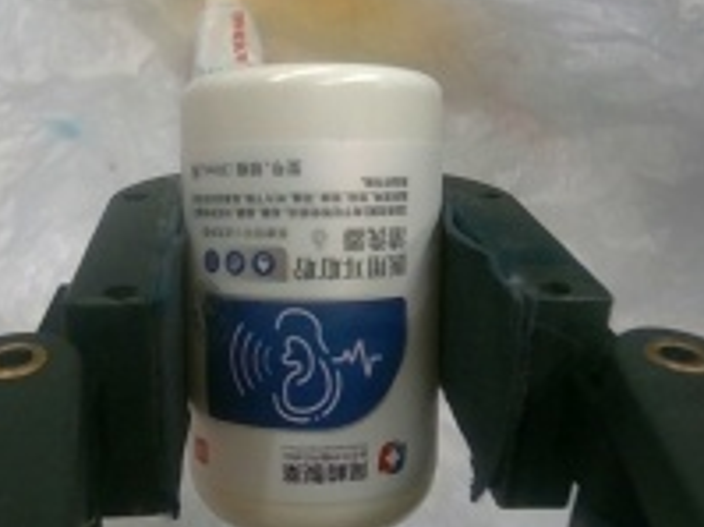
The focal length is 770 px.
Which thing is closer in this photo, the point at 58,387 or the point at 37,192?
the point at 58,387

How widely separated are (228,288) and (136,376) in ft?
0.058

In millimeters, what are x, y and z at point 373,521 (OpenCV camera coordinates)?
(2, 31, 93)

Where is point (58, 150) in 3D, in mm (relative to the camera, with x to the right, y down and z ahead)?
(-88, -34, 224)

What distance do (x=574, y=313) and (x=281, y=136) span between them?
0.113 feet

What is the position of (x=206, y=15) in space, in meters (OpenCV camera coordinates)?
(-0.050, -0.084, 0.259)

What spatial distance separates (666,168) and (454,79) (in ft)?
0.252

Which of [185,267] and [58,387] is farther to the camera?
[185,267]

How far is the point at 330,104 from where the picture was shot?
82mm

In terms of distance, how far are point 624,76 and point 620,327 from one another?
0.115 m

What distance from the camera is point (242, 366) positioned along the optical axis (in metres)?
0.090

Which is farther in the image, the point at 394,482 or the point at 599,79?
the point at 599,79

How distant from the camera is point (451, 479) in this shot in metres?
0.186

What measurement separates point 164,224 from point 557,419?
0.049 m

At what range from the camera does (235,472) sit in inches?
3.63

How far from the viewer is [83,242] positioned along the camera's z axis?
207 mm

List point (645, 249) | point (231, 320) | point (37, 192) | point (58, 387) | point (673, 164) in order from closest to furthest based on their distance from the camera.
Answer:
1. point (58, 387)
2. point (231, 320)
3. point (37, 192)
4. point (645, 249)
5. point (673, 164)

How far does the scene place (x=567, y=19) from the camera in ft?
1.039

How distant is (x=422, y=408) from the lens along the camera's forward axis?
0.311 feet

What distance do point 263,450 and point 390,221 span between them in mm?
31

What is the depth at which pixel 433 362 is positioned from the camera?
0.095 m

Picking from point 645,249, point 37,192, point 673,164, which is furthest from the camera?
point 673,164

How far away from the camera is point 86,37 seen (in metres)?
0.255
